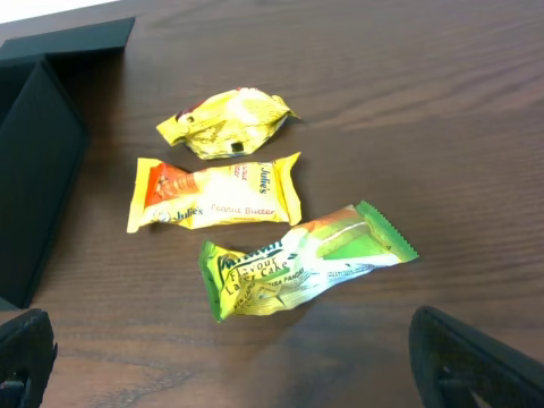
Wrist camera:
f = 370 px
Is the green packet at (336, 247) inside a full-height crop that spans from the image's right edge to the gripper?
1) yes
2) no
-> 1
If a laser dot intended for the green packet at (336, 247) fell on the yellow packet at (237, 193), would the dot be off to the left or right of where it should be?
1) left
2) right
-> 1
